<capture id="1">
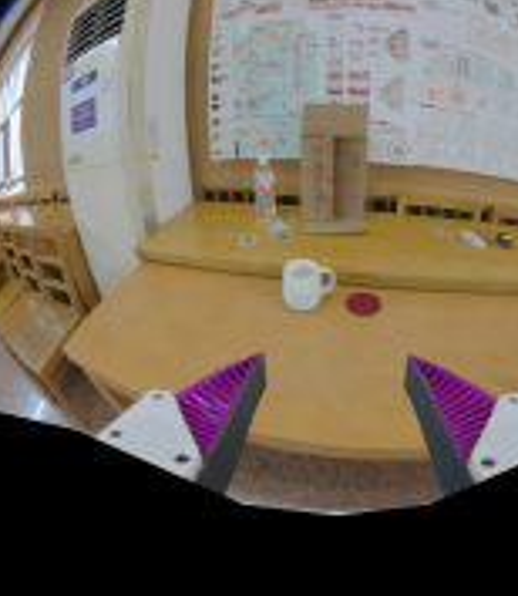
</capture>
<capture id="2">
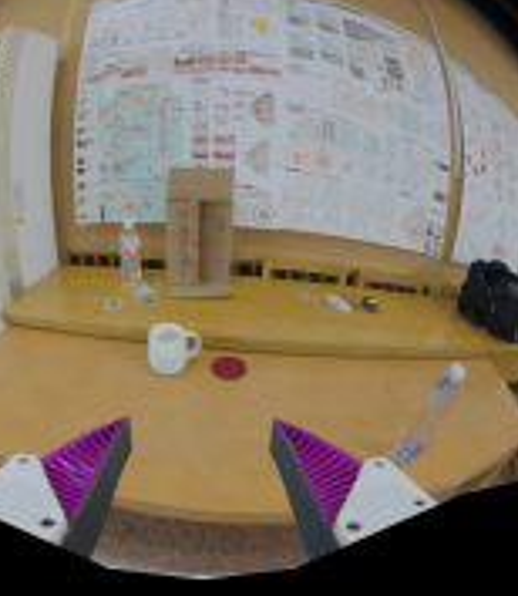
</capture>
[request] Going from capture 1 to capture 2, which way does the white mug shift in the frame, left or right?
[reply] left
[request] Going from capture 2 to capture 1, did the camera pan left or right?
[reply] left
